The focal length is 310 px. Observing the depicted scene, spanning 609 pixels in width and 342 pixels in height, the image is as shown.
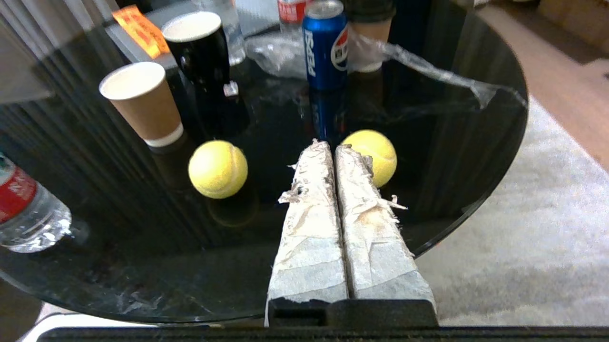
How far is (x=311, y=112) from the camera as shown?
46.3 centimetres

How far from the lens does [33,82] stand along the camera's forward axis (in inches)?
23.80

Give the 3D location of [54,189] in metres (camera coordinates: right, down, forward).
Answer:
(-0.340, 0.023, 0.412)

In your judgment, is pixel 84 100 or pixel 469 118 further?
pixel 84 100

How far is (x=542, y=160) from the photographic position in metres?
0.896

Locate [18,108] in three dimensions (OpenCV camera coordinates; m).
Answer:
(-0.518, -0.117, 0.550)

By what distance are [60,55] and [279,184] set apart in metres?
0.646

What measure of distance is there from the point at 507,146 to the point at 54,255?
0.558 metres

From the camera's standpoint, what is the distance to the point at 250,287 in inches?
11.80

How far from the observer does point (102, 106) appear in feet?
1.738

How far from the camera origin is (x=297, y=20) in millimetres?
528

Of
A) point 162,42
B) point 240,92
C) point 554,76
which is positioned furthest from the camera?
point 554,76

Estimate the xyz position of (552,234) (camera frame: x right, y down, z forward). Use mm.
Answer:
(608, 153, 749)

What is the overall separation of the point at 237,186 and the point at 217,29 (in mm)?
263

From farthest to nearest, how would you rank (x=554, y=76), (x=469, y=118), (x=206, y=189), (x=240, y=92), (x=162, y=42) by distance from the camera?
(x=554, y=76) → (x=162, y=42) → (x=240, y=92) → (x=469, y=118) → (x=206, y=189)

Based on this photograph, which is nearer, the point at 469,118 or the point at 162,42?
the point at 469,118

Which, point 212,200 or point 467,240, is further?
point 467,240

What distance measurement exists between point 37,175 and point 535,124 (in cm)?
127.7

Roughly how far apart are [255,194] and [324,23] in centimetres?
24.8

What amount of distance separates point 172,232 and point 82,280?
10.0 cm

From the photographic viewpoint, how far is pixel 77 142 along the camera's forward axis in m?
0.473

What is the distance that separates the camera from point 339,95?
0.483 meters

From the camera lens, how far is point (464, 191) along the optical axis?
1.155 feet
